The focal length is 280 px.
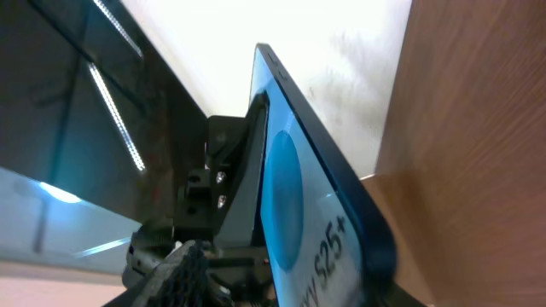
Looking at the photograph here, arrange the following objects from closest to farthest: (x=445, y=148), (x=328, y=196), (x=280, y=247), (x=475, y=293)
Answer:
1. (x=328, y=196)
2. (x=280, y=247)
3. (x=445, y=148)
4. (x=475, y=293)

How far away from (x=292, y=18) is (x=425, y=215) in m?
0.511

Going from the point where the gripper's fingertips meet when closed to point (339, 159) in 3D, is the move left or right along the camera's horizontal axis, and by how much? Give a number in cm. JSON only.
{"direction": "right", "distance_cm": 1.8}

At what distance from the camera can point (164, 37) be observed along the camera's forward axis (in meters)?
0.384

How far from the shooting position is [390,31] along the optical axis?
18.13 inches

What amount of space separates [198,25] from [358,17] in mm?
242

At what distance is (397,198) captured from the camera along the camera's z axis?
77.9cm

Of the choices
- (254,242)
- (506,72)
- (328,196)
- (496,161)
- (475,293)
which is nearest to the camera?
(328,196)

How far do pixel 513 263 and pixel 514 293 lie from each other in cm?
5.4

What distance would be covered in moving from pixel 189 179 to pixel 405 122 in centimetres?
51.5

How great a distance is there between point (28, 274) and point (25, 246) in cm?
15.8

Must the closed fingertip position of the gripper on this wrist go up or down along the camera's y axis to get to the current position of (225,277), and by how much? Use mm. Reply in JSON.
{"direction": "down", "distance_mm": 48}

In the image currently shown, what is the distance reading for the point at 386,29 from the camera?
45.5 centimetres

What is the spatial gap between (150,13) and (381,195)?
0.831m

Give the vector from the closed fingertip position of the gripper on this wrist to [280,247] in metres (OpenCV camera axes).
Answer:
(0.004, 0.006, 0.023)

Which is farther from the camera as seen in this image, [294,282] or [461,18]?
[461,18]

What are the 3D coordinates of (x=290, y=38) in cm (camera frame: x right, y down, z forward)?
(3.1, -17.8, 43.2)

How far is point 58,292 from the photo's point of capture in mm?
1091

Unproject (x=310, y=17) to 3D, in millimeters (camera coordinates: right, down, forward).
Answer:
(58, -199, 407)

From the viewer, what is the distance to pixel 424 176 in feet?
1.841

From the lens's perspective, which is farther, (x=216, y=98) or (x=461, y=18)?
(x=216, y=98)

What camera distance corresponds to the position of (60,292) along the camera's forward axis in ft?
3.593

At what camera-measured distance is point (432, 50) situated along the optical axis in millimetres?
404

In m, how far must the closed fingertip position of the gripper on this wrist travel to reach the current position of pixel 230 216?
0.057

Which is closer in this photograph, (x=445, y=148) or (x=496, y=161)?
(x=496, y=161)

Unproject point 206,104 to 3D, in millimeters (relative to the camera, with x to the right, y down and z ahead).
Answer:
(-120, -90, 516)

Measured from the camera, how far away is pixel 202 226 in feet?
0.582
